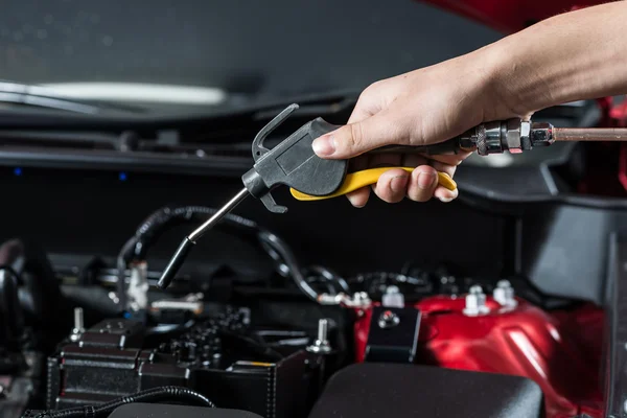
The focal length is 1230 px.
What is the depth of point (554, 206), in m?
1.102
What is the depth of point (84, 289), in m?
1.089
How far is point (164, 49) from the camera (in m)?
1.163
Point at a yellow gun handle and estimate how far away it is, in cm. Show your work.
Pixel: (367, 180)
Edge pixels: (289, 190), (446, 173)
Apparent size = √((446 − 289)² + (190 − 173)²) = 158 px
Actual size ≈ 10.3 cm
Distance from the camera = focal length × actual size ÷ apparent size = 1230 × 10.3 ÷ 158 = 80.2 cm
